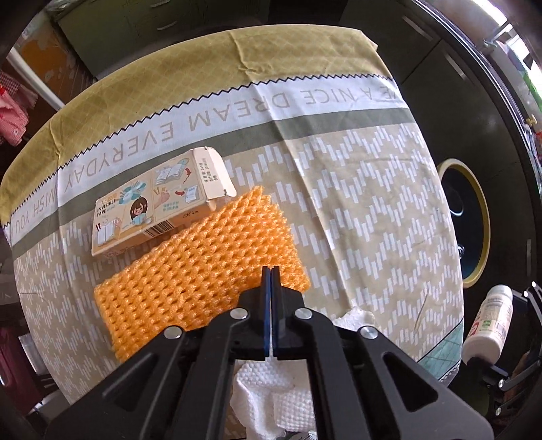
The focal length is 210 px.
Looking at this photo, what's the depth of the patterned tablecloth at pixel (356,190), in inches?

6.7 in

Along the viewing direction, how far away is the point at (291,294), in inches?

3.6 in

What's the distance from my viewpoint to the point at (230,191), in inches?

5.1 in

At which pixel can you see the tape box, and how far away, in inches?

(152,206), 4.6 in

